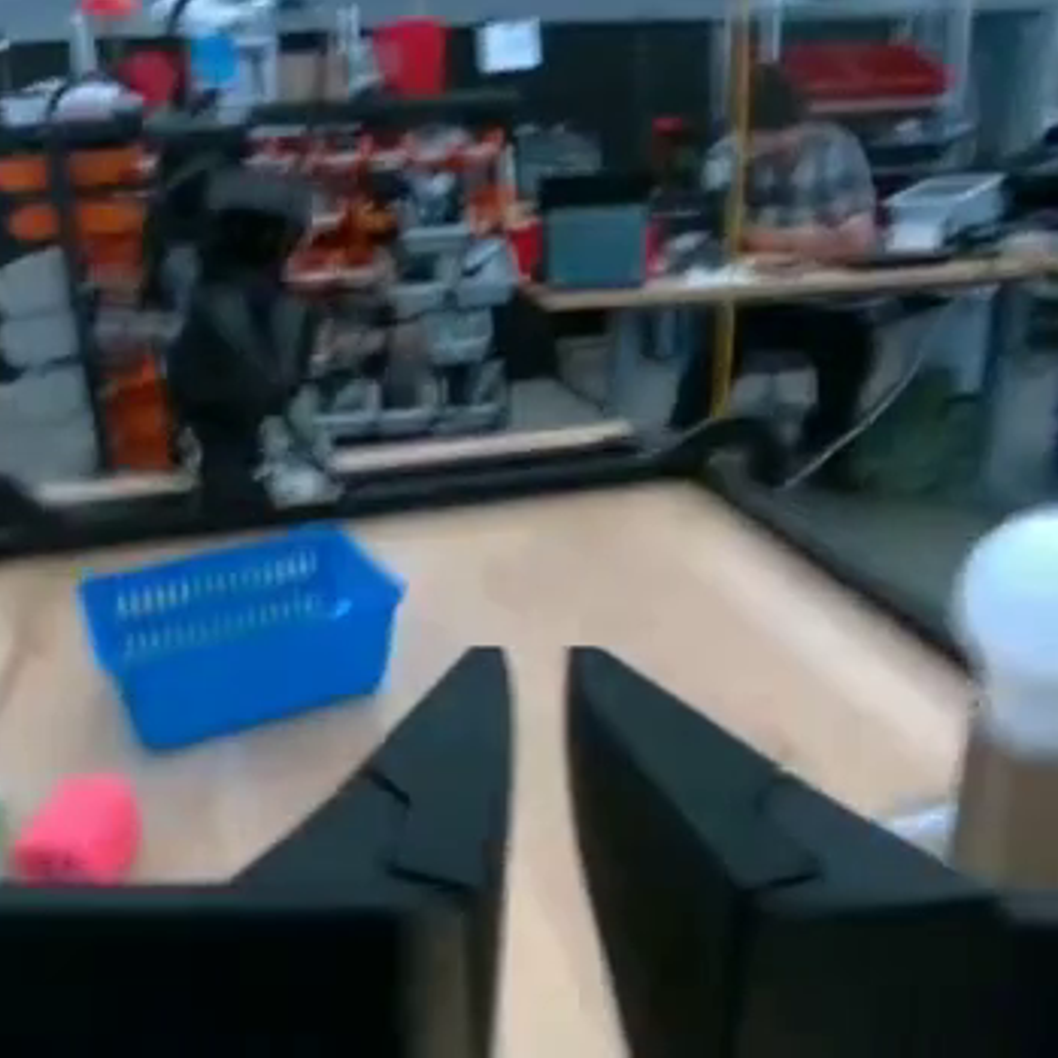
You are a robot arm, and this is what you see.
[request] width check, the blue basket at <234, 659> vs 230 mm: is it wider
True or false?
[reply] false
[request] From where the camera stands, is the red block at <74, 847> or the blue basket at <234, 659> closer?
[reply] the red block
